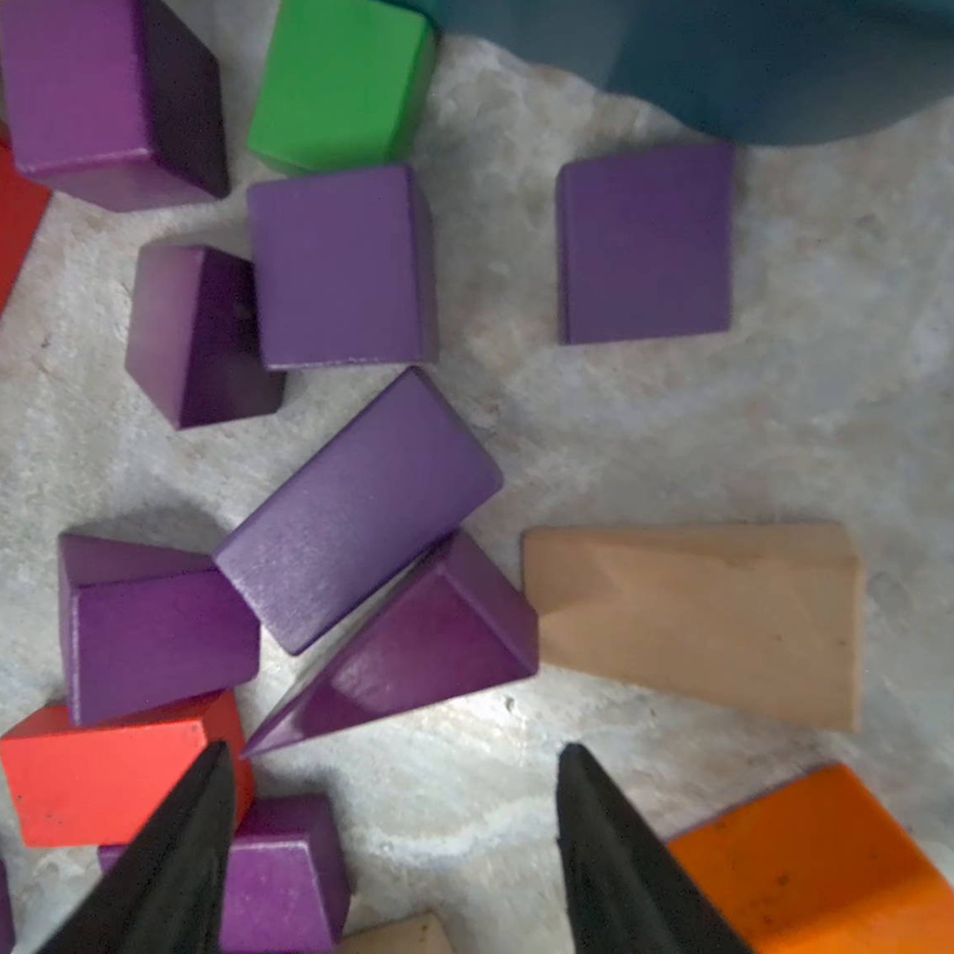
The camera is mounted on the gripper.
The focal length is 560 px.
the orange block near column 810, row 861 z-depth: 0.108 m
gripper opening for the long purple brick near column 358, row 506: 0.028 m
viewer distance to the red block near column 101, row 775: 0.138 m
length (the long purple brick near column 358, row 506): 0.059 m
